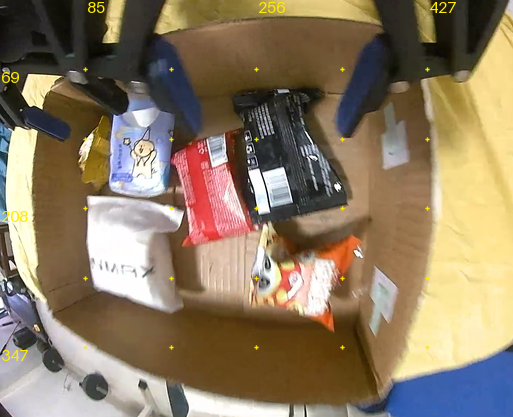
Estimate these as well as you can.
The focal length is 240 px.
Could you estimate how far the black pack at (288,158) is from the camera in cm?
19.0 centimeters.
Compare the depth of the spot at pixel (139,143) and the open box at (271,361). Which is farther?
The spot at pixel (139,143).
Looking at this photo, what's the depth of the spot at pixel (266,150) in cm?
19.2 centimeters.
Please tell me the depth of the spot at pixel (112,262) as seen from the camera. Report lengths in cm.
18.9 centimeters.
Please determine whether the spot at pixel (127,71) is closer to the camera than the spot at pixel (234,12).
Yep.
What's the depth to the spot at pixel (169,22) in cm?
22.0 centimeters.
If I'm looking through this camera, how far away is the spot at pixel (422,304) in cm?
19.9 centimeters.
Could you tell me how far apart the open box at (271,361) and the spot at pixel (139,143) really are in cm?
23.2 centimeters.
